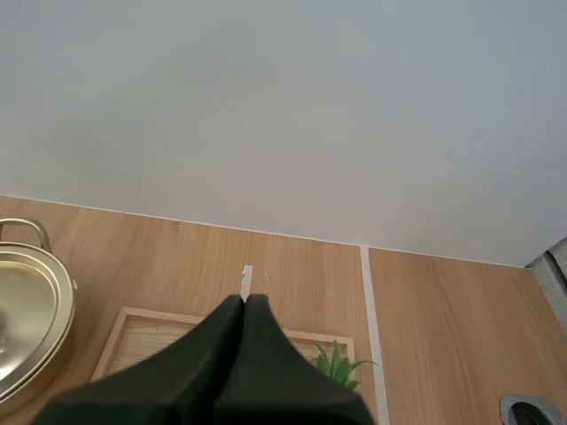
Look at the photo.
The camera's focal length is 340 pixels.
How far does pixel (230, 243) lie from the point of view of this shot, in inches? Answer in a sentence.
Pixel (230, 243) has a depth from the camera of 18.9 inches.
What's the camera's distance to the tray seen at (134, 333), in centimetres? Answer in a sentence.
From where the picture was taken, the tray seen at (134, 333) is about 37.2 centimetres away.
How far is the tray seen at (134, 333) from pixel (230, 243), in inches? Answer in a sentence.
In the real scene, the tray seen at (134, 333) and pixel (230, 243) are separated by 6.5 inches, point to point.
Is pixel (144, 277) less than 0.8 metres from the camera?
yes
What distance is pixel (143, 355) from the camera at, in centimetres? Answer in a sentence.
Pixel (143, 355) sits 35.8 centimetres from the camera.
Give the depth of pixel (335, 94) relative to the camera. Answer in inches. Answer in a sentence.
The distance from the camera to pixel (335, 94) is 12.6 inches.
